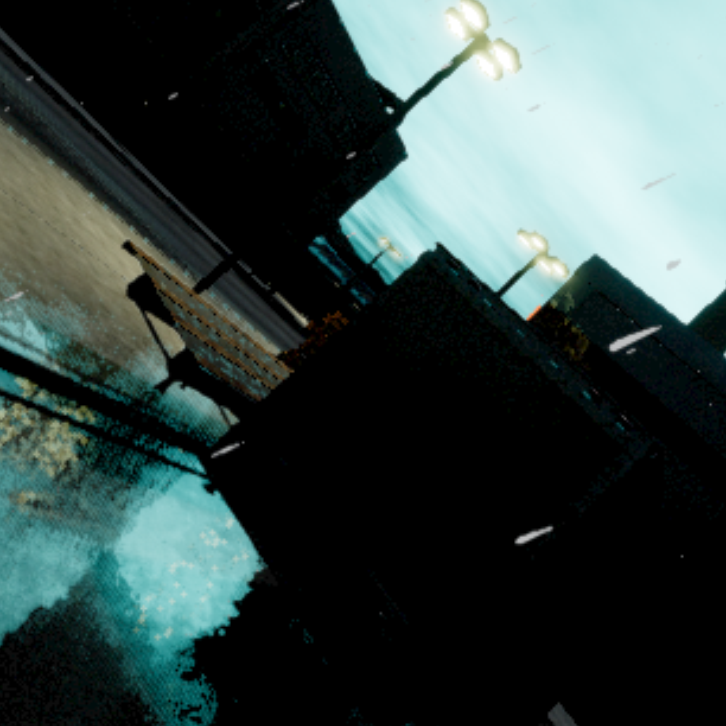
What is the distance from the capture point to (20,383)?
8183 mm

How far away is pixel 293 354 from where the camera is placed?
19.8 meters

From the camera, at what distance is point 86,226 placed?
16205 millimetres

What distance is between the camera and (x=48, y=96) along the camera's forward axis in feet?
107

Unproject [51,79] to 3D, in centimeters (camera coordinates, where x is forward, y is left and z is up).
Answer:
(3624, 1490, 1378)

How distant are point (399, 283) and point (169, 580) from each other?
12.3 feet

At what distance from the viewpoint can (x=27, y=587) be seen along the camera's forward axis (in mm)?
5870

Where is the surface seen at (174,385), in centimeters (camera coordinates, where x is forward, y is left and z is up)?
(1247, 299, -28)

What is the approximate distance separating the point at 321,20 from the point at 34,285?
131 ft

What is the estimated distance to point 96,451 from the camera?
8.70 m

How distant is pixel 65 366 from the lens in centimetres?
892

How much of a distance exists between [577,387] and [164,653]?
4098mm

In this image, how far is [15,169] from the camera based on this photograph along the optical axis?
47.8 ft

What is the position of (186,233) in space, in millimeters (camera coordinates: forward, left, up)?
(37624, 8656, 6590)

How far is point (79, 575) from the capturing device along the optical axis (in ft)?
21.6
